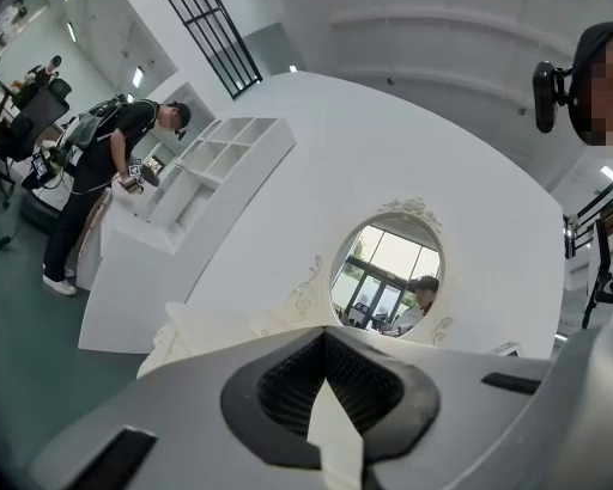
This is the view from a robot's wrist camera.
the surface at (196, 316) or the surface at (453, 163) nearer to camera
Going with the surface at (196, 316).
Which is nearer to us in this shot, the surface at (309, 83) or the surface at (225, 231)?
The surface at (225, 231), I think.
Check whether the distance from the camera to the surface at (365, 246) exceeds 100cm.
No
